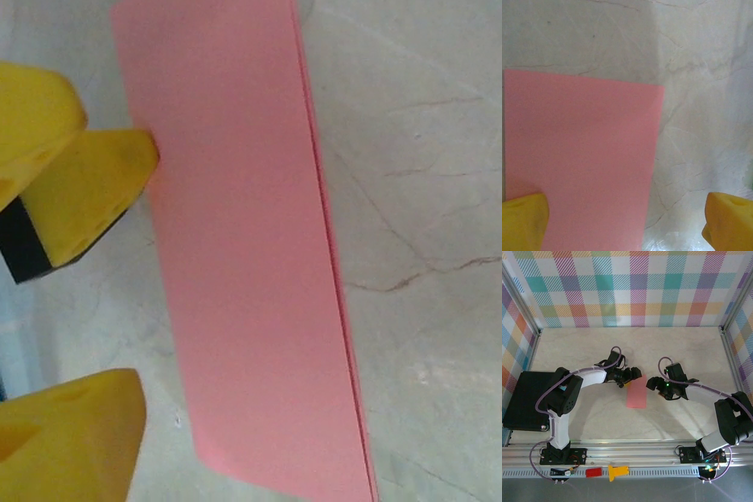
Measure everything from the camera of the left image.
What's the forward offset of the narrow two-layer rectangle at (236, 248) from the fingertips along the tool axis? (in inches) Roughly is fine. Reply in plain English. Measured along the approach axis, the fingertips are short of the narrow two-layer rectangle at (236, 248) by 3 in.
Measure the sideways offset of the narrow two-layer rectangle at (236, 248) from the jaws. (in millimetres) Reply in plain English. To be in line with the narrow two-layer rectangle at (236, 248), the fingertips should slide 31 mm left.
